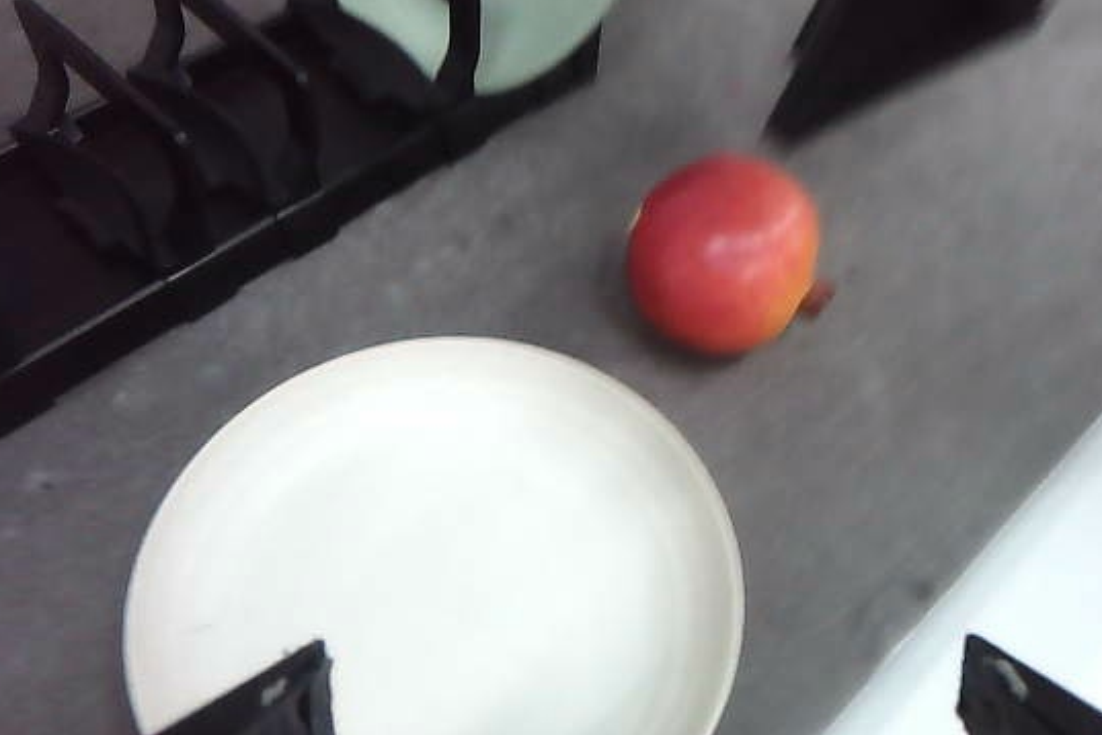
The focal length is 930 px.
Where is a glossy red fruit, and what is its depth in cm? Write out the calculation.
Location: (725, 233)
Opposite edges: (641, 310), (810, 198)
Apparent size = sqrt((810 - 641)**2 + (310 - 198)**2) = 203 px
Actual size ~ 8.4 cm
Distance = focal length * actual size / apparent size = 930 * 8.4 / 203 = 38.5 cm
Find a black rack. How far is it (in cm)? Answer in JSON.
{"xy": [263, 136], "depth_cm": 42.2}
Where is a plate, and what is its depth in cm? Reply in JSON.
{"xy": [501, 540], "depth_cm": 35.7}
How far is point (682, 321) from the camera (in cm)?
38.6
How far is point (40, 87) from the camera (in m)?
0.387
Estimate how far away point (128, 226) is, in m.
0.383
